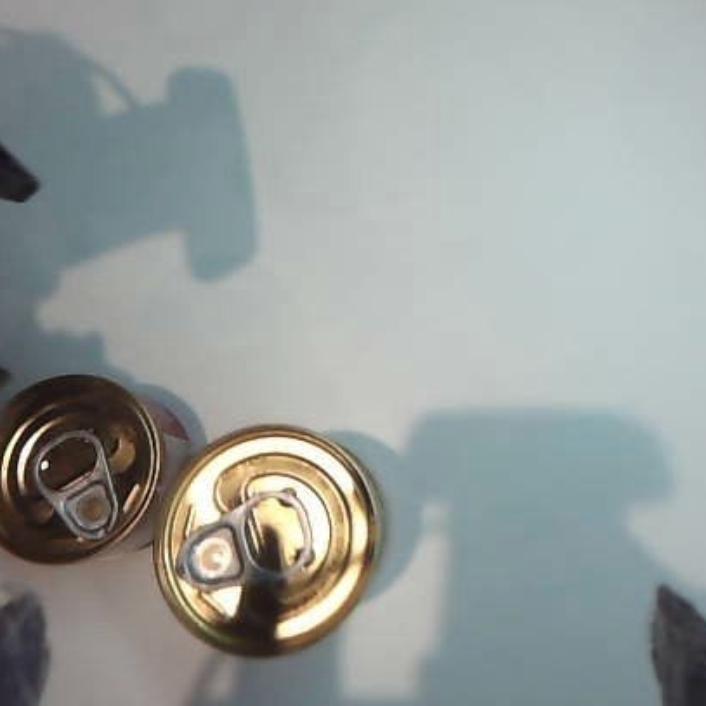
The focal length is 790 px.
The gold lid located at (271, 519) sits 19.2 centimeters from the camera.
To fit around the gold lid located at (271, 519), the fingers should spread 5.2 centimeters.
